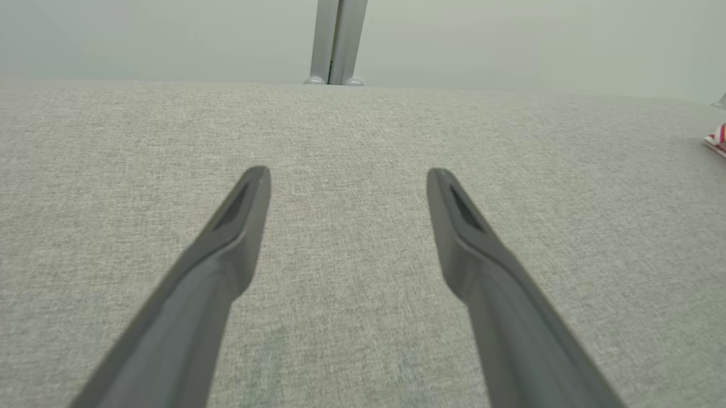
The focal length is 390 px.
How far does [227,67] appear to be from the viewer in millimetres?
581

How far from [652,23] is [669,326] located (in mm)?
825

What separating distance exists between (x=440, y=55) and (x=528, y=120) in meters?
0.380

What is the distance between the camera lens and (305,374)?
144 millimetres

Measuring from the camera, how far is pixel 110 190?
18.6 centimetres

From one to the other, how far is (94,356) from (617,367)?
20.2 cm

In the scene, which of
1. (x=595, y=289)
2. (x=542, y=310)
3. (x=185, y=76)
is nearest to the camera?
(x=542, y=310)

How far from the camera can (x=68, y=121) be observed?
224 mm

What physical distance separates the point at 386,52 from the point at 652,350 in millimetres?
568

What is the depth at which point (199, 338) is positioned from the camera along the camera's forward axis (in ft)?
0.218

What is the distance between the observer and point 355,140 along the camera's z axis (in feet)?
0.855

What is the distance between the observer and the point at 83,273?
5.95 inches

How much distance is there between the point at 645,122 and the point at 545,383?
43.7cm

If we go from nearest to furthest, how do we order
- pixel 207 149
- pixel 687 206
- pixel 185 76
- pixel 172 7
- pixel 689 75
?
pixel 207 149 < pixel 687 206 < pixel 172 7 < pixel 185 76 < pixel 689 75

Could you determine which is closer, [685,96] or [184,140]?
[184,140]

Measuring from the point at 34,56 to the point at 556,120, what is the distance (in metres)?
0.667

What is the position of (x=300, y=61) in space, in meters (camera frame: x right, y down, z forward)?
(-0.102, -0.234, 0.610)

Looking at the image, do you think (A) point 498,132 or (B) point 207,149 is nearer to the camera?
(B) point 207,149

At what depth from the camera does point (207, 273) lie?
0.238 feet

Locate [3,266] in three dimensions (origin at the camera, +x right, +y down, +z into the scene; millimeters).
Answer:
(-144, 26, 146)

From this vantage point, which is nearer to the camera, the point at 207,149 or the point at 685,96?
the point at 207,149

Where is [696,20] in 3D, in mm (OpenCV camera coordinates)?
(692, -379, 784)

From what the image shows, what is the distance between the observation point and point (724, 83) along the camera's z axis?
3.098ft
